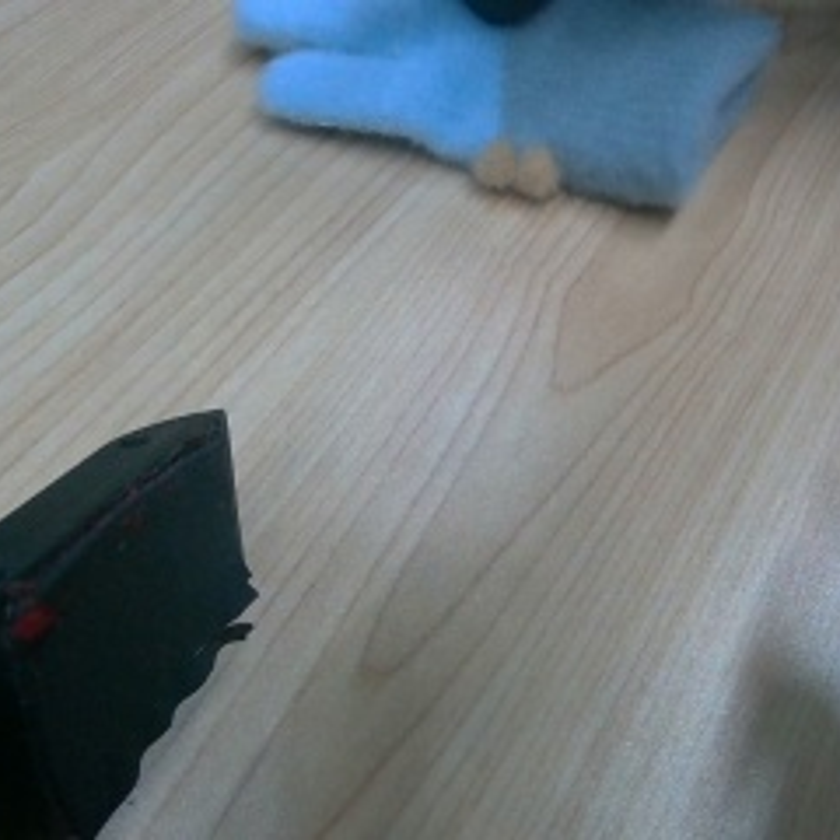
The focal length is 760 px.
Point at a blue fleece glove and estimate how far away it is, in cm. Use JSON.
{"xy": [586, 99], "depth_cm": 16.0}
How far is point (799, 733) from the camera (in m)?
0.106
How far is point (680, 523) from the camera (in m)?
0.124
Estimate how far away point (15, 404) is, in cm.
13.4
